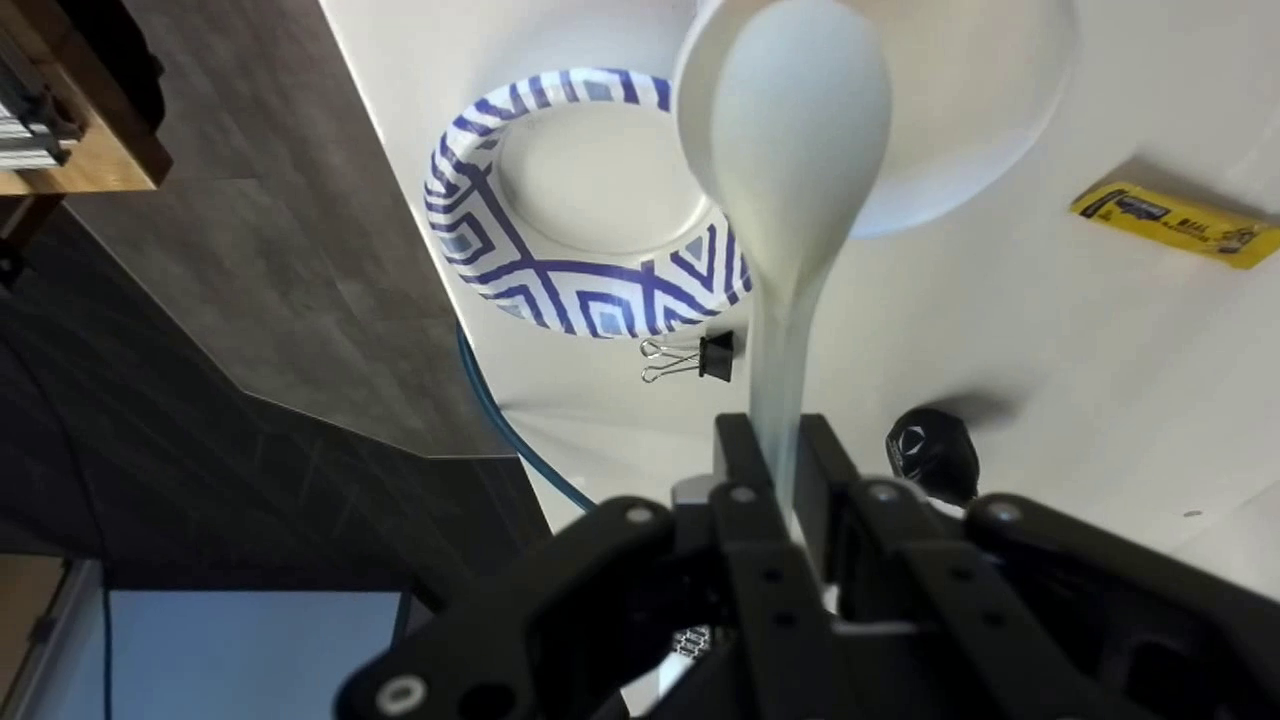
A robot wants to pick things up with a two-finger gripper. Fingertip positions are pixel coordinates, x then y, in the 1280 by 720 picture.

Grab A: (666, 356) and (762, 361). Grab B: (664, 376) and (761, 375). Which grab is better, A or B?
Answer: A

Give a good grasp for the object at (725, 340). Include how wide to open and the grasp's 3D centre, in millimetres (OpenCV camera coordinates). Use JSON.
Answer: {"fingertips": [[682, 351], [748, 349]], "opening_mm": 41, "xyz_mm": [43, -9, 457]}

